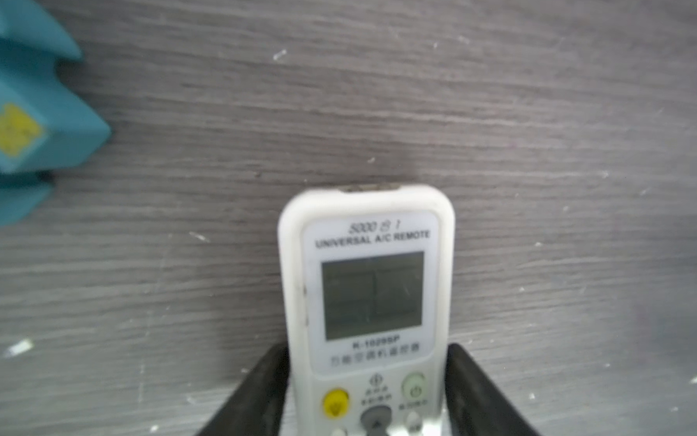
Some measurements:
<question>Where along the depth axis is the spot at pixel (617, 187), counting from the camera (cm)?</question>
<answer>10.5 centimeters.</answer>
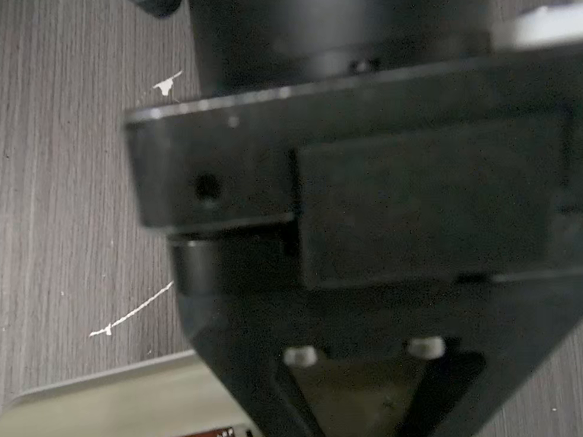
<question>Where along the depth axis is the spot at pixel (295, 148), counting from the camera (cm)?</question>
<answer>4.3 centimeters.</answer>
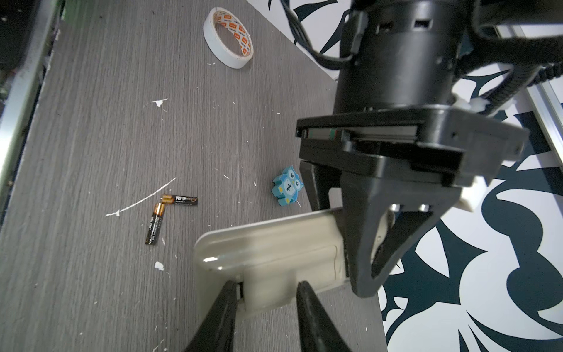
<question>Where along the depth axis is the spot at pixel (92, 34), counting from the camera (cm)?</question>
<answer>23.0 centimeters.</answer>
